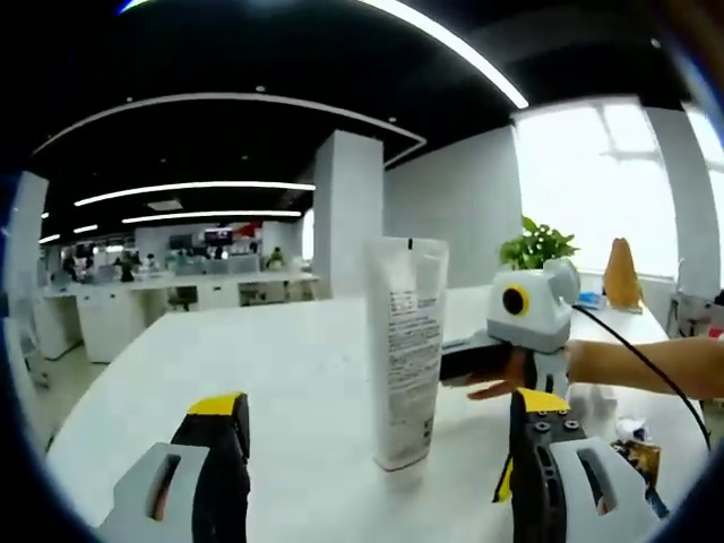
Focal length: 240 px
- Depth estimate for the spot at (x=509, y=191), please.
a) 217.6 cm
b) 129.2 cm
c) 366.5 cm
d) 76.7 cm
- a
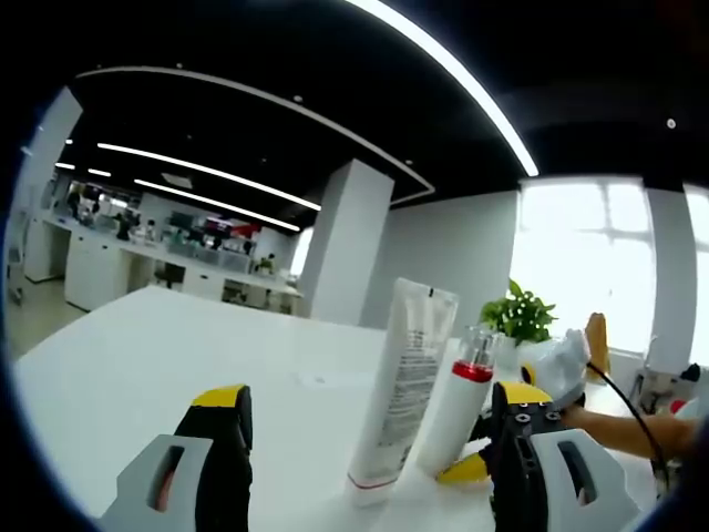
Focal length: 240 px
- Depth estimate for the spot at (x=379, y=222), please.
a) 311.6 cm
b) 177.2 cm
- a
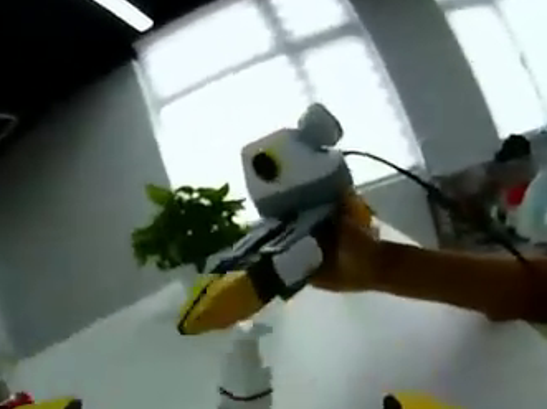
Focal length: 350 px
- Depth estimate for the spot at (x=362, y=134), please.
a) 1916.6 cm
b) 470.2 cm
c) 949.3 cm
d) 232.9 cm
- d
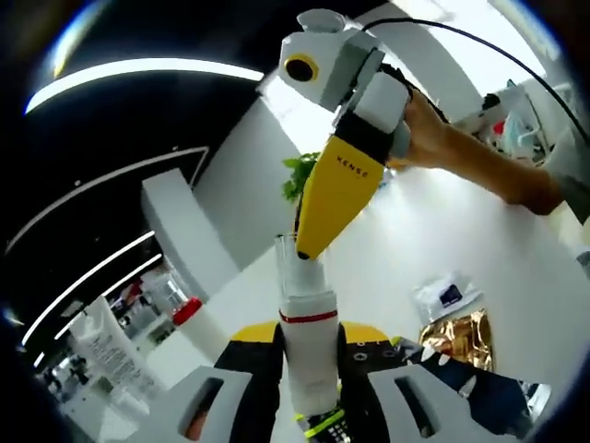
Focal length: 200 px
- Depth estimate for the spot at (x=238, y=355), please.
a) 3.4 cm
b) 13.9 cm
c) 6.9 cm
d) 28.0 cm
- c
